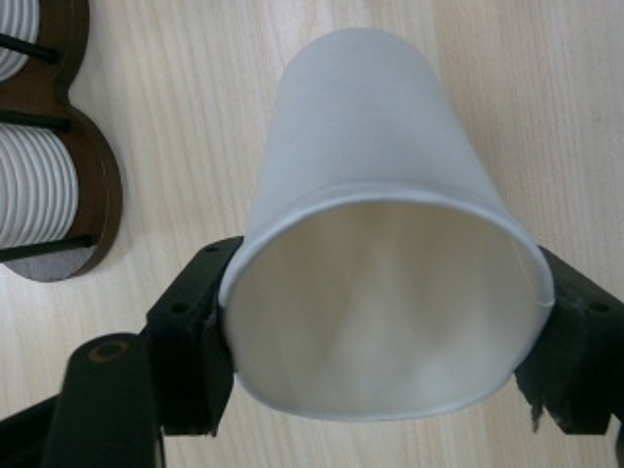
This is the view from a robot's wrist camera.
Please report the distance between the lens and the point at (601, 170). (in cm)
about 16.6 cm
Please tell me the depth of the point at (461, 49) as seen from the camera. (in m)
about 0.178 m
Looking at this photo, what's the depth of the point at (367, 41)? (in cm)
about 9.5 cm
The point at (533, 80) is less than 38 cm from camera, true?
yes
